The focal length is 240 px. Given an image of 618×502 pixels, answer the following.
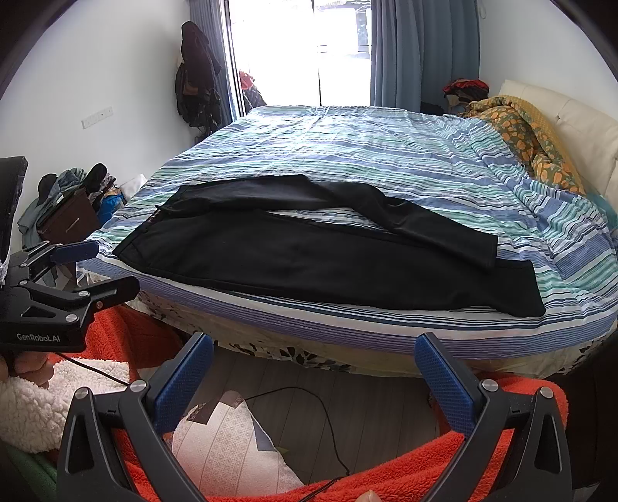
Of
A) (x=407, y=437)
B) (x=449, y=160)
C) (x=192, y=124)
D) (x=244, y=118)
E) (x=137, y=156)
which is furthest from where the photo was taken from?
(x=192, y=124)

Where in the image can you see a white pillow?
(228, 448)

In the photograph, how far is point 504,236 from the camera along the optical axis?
418 mm

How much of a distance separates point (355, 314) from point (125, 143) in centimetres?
248.9

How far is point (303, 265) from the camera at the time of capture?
1.318 ft

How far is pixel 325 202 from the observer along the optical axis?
0.524 metres

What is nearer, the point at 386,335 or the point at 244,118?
the point at 386,335

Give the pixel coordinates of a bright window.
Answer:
(301,50)

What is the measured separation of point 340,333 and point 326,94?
313.3cm

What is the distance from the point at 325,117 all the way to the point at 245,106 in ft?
6.913

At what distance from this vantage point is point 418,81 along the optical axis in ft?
5.533

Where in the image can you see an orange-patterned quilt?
(525, 131)

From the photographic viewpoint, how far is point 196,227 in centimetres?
47.4

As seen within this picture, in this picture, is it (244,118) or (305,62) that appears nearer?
(244,118)

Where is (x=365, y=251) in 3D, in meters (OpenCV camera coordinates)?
(0.095, -0.026, 0.416)

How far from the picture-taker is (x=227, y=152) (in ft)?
2.878

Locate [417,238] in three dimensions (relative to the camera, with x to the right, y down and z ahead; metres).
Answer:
(0.204, -0.053, 0.426)

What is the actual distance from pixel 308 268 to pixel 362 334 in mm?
139

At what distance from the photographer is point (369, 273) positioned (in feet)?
1.257

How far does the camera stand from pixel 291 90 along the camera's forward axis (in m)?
2.586

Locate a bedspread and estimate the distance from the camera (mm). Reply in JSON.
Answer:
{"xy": [367, 147], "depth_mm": 857}
